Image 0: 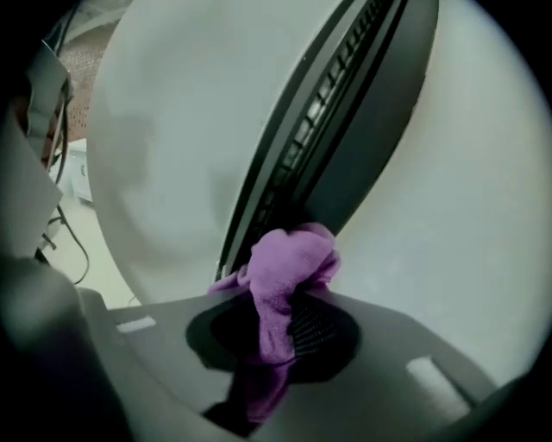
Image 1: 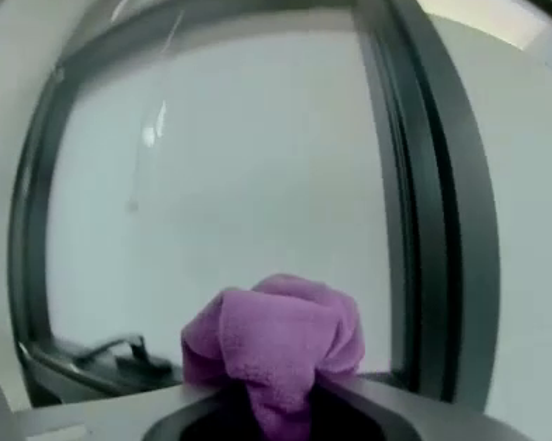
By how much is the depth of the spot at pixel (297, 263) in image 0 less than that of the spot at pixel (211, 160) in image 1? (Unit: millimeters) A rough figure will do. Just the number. 292
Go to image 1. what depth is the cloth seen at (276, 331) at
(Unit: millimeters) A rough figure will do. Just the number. 76
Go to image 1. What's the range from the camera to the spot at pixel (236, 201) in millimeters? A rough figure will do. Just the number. 359
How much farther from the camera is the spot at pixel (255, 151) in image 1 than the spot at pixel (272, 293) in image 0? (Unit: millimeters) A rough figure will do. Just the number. 284
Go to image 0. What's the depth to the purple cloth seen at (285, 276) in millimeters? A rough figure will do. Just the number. 86
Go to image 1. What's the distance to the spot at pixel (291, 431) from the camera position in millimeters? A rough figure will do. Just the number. 64
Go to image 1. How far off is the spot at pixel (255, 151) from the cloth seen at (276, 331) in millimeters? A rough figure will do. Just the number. 336
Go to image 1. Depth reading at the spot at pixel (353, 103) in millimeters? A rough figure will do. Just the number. 357
